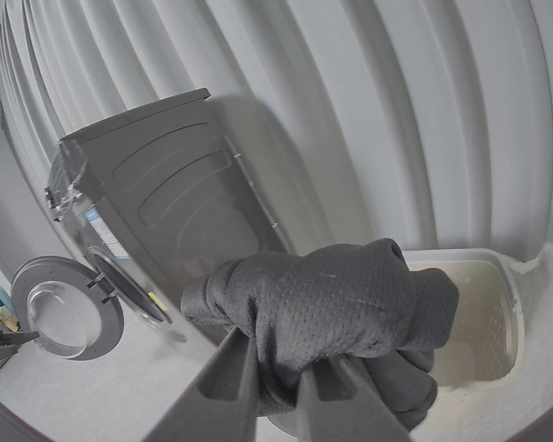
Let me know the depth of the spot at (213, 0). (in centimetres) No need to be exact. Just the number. 48
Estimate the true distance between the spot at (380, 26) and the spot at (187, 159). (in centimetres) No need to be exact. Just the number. 56
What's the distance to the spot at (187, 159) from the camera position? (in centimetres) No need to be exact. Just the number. 50
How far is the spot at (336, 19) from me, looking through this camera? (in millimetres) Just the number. 413
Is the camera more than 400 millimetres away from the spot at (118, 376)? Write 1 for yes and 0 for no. 1
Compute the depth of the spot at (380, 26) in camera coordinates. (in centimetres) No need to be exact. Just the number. 40
